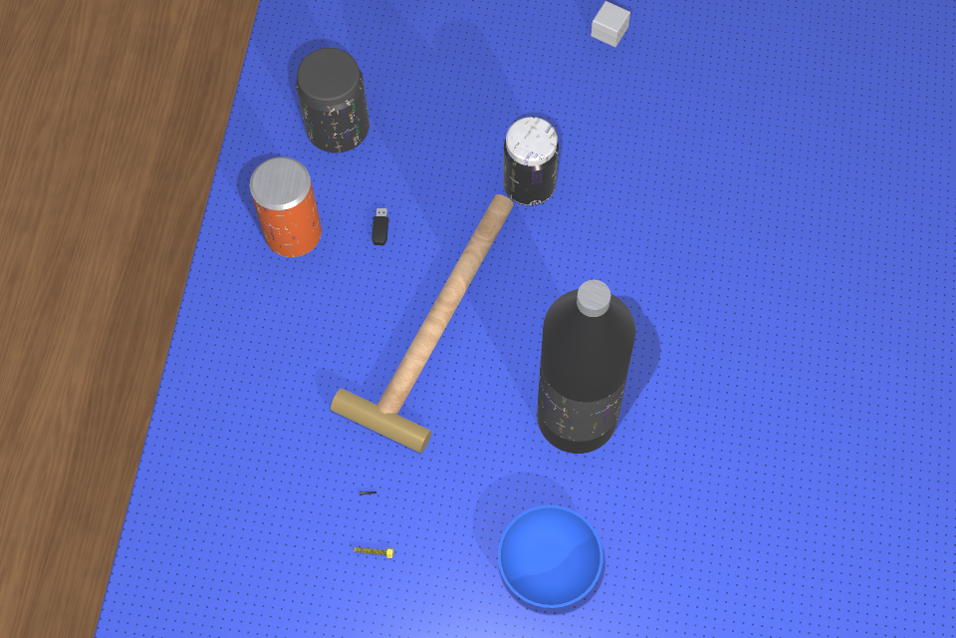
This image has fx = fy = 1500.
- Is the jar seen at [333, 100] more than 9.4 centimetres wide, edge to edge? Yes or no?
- No.
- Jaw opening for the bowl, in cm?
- About 11 centimetres.
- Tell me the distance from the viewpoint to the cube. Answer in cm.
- About 181 centimetres.
